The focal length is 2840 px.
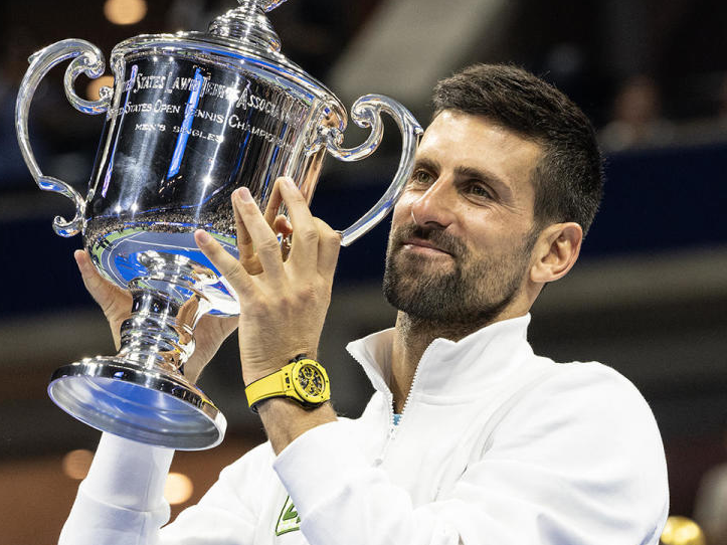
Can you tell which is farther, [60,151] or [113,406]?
[60,151]

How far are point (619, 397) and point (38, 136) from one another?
457 inches

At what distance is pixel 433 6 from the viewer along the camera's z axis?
69.0 ft

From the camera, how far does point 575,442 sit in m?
3.73

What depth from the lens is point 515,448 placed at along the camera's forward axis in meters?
3.76

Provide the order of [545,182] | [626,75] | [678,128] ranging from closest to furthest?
[545,182] < [678,128] < [626,75]

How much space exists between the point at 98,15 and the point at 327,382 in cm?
1770

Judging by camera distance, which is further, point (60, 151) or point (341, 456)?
point (60, 151)

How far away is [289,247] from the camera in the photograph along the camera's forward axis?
385cm

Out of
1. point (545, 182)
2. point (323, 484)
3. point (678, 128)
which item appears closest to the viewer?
point (323, 484)

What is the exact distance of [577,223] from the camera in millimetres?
4464

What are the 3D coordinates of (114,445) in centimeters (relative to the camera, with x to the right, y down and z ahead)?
(-36, 25, 409)

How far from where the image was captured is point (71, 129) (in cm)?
1611

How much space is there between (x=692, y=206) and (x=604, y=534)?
1008 centimetres

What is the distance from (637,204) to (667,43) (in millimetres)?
5868

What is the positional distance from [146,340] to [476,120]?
690mm

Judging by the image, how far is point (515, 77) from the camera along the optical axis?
4339mm

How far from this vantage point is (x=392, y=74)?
18.9 meters

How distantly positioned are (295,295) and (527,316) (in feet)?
2.71

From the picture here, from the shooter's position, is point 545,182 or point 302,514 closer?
point 302,514

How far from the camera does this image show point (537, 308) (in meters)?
15.7

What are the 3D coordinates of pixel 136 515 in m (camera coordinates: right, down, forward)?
(-0.32, 0.35, 4.04)

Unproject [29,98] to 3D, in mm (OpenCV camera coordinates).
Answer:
(-487, -254, 4137)
